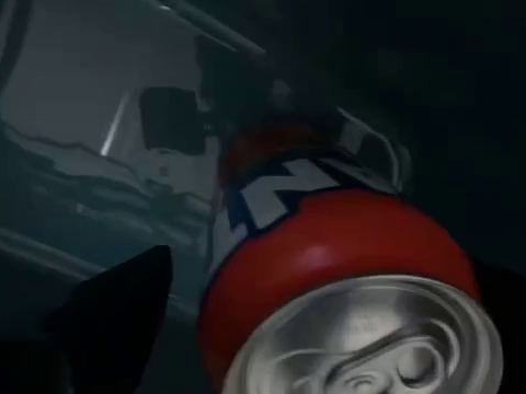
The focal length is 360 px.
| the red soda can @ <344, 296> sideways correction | right by 0.005 meters |
